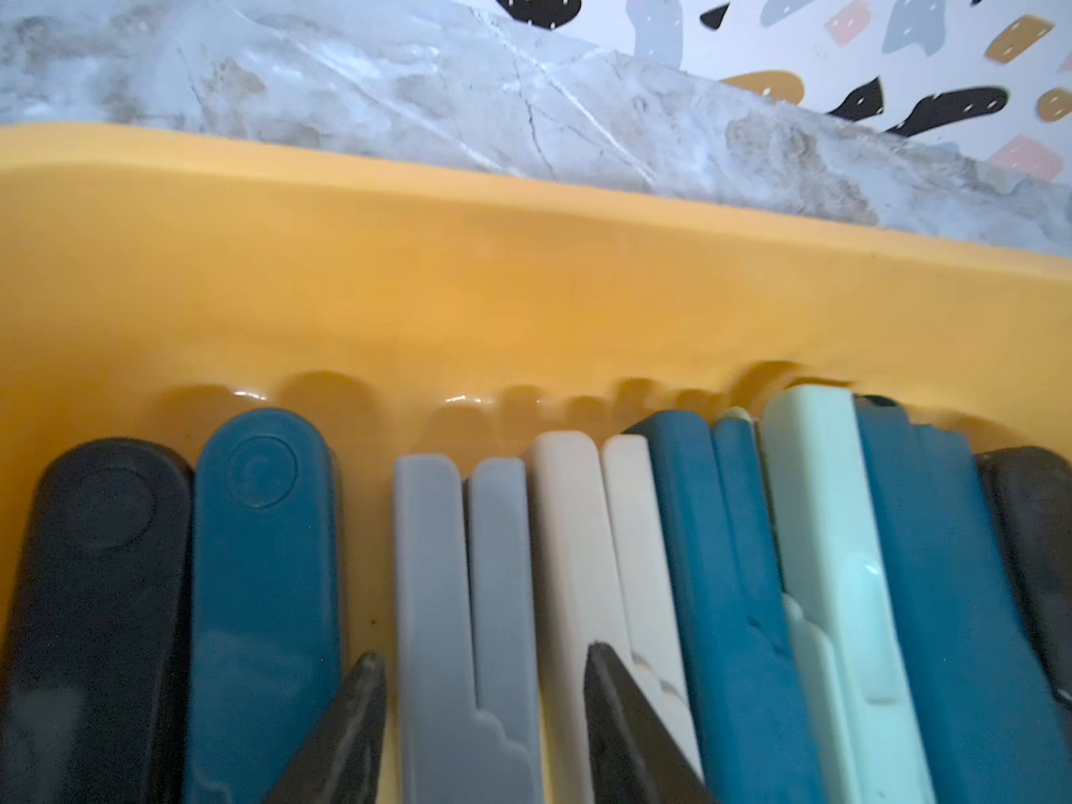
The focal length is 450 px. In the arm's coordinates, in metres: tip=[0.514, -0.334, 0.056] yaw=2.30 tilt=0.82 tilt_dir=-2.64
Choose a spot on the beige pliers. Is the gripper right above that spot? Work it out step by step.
Beige pliers: pixel (599, 529)
Going straight down, the gripper lands at: (477, 673)
Error right in the picture: about 0.032 m
Error up in the picture: about 0.028 m
Picture right, in the arm's axes = (cos(yaw), sin(yaw)) = (cos(2.30), sin(2.30)) = (-0.666, 0.746)
Picture up, in the arm's axes = (-sin(yaw), cos(yaw)) = (-0.746, -0.666)
Move = error right * picture right + error up * picture up = 0.032 * (-0.666, 0.746) + 0.028 * (-0.746, -0.666) = (-0.042, 0.005) m
New position = tip + move = (0.514, -0.334) + (-0.042, 0.005) = (0.472, -0.329) m
Distance to move = sqrt((-0.042)^2 + 0.005^2) = 0.042 m
Lined up (within 0.02 m)? 0.042 >= 0.02, so no
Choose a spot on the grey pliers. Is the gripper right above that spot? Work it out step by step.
Grey pliers: pixel (433, 577)
Going straight down, the gripper lands at: (477, 673)
Error right in the picture: about -0.010 m
Error up in the picture: about 0.018 m
Picture right, in the arm's axes = (cos(yaw), sin(yaw)) = (cos(2.30), sin(2.30)) = (-0.666, 0.746)
Picture up, in the arm's axes = (-sin(yaw), cos(yaw)) = (-0.746, -0.666)
Move = error right * picture right + error up * picture up = -0.010 * (-0.666, 0.746) + 0.018 * (-0.746, -0.666) = (-0.007, -0.019) m
New position = tip + move = (0.514, -0.334) + (-0.007, -0.019) = (0.507, -0.353) m
Distance to move = sqrt((-0.007)^2 + (-0.019)^2) = 0.02025 m
Lined up (within 0.02 m)? 0.02025 >= 0.02, so no
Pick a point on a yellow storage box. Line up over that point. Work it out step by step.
Yellow storage box: pixel (329, 278)
Going straight down, the gripper lands at: (477, 673)
Error right in the picture: about -0.036 m
Error up in the picture: about 0.074 m
Picture right, in the arm's axes = (cos(yaw), sin(yaw)) = (cos(2.30), sin(2.30)) = (-0.666, 0.746)
Picture up, in the arm's axes = (-sin(yaw), cos(yaw)) = (-0.746, -0.666)
Move = error right * picture right + error up * picture up = -0.036 * (-0.666, 0.746) + 0.074 * (-0.746, -0.666) = (-0.031, -0.076) m
New position = tip + move = (0.514, -0.334) + (-0.031, -0.076) = (0.483, -0.410) m
Distance to move = sqrt((-0.031)^2 + (-0.076)^2) = 0.082 m
Lined up before the move (within 0.02 m)? 0.082 >= 0.02, so no
